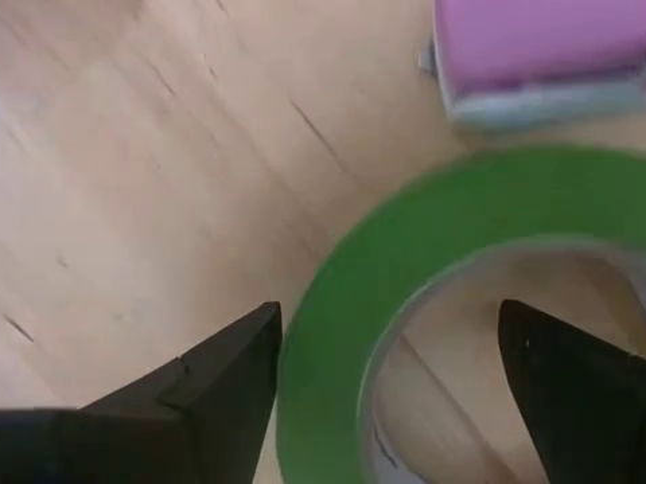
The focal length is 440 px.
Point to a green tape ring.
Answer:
(518,242)

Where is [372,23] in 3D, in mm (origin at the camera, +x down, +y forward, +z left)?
(-52, 104, -12)

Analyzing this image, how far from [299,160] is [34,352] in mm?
96

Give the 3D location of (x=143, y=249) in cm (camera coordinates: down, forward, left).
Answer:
(0.2, 12.2, 4.8)

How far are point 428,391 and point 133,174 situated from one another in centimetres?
9.8

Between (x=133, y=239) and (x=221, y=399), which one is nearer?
(x=221, y=399)

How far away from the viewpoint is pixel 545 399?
82 mm

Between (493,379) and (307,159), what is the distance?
0.077 meters

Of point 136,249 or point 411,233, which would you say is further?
point 136,249

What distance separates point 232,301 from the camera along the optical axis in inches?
4.75

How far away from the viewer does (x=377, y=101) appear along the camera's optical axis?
107 millimetres

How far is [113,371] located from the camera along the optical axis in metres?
0.129

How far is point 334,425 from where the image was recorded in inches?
3.75

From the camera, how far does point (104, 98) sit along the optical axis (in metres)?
0.116

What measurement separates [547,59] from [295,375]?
76 millimetres

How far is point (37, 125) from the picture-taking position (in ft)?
0.394

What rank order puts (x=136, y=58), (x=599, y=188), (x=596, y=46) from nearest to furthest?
1. (x=596, y=46)
2. (x=599, y=188)
3. (x=136, y=58)

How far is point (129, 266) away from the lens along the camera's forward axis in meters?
0.123
